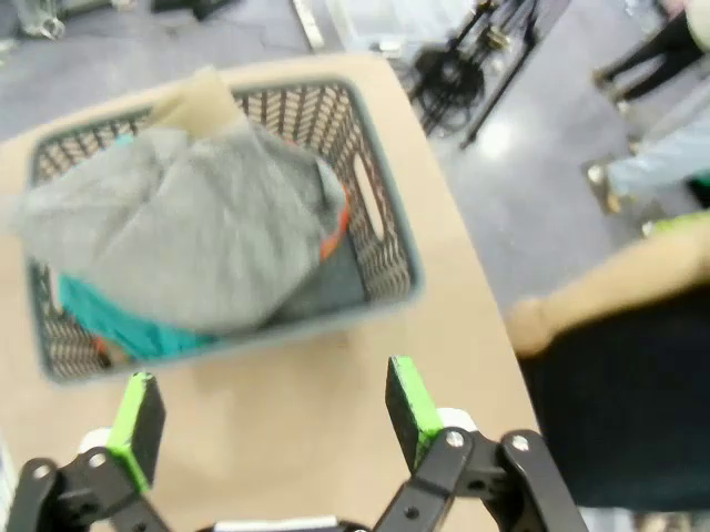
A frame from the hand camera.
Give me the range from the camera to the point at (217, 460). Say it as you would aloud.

thirty-nine centimetres

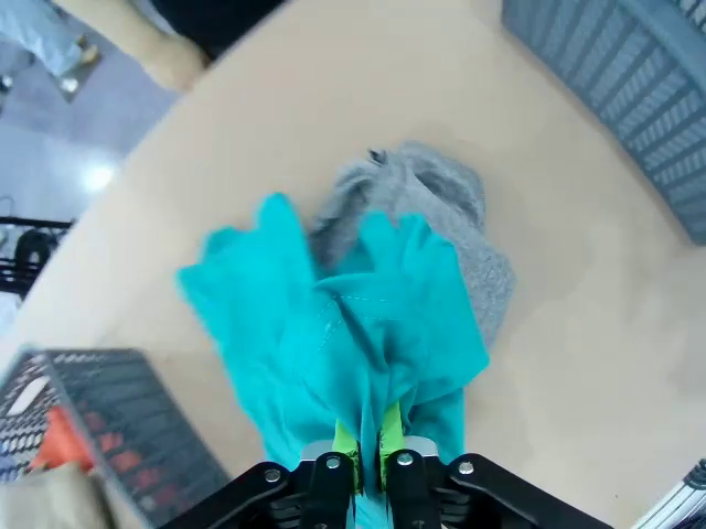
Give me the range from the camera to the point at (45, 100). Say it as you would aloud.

one hundred forty-three centimetres

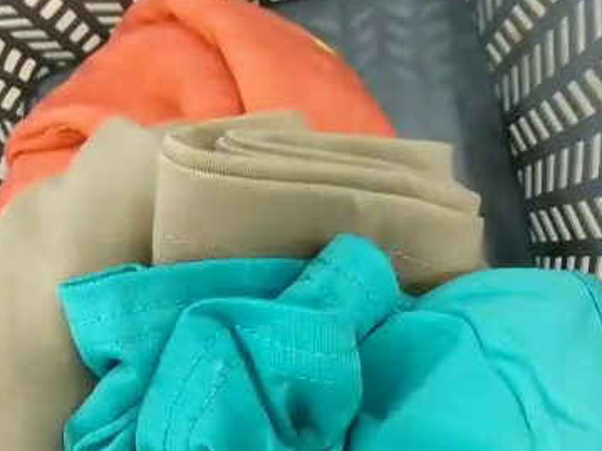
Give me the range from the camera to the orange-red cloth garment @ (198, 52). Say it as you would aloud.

eighteen centimetres

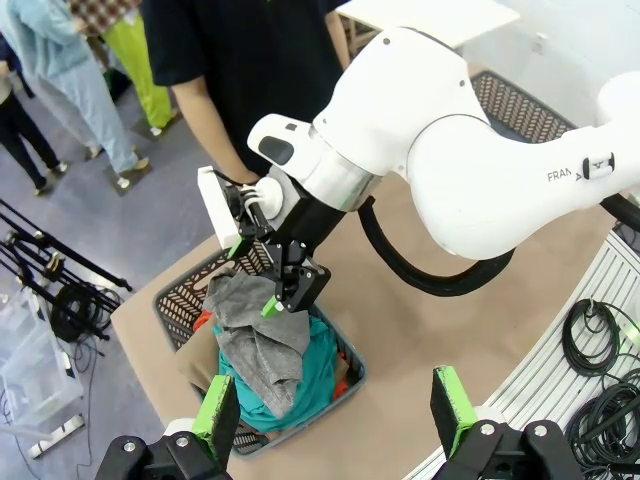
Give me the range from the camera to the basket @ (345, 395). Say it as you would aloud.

forty-seven centimetres

